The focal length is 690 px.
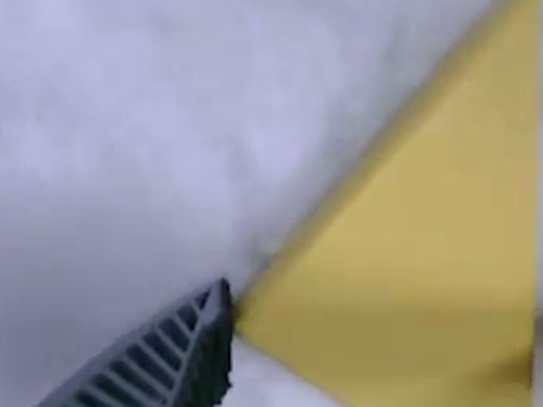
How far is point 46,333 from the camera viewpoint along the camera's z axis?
0.124m

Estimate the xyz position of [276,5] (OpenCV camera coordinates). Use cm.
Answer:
(0.1, -2.9, 10.1)

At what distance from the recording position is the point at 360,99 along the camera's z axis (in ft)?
0.348

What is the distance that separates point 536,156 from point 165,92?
5.7cm

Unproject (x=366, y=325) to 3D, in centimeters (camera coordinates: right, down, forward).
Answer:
(1.6, 2.0, 11.4)

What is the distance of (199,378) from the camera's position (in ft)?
0.336

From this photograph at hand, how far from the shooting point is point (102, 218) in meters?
0.115

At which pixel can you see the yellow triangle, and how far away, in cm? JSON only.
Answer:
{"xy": [438, 273], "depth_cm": 11.1}

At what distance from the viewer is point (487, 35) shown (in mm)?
99

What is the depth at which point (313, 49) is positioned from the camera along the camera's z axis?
4.06 inches

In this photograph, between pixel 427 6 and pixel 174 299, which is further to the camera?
pixel 174 299

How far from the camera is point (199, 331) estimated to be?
0.107 metres

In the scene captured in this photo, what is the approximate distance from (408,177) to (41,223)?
0.199 ft

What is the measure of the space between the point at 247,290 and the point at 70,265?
0.031 m

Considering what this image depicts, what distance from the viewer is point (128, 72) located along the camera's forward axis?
0.105 m

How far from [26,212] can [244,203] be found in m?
0.037
